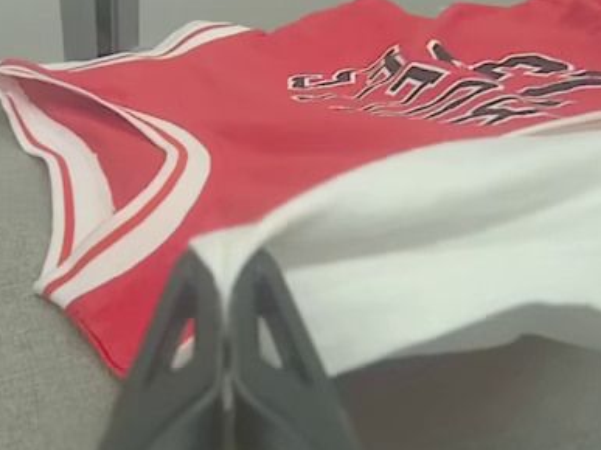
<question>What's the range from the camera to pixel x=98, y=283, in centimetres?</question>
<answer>23.8 centimetres</answer>
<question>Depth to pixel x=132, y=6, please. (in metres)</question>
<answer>0.666 metres</answer>
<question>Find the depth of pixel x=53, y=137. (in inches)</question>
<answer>12.3 inches</answer>
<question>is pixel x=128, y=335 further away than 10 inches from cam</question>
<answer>No</answer>
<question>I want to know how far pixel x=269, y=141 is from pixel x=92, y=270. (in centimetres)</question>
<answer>9.5 centimetres</answer>
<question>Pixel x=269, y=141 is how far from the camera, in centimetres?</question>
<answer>30.4 centimetres</answer>
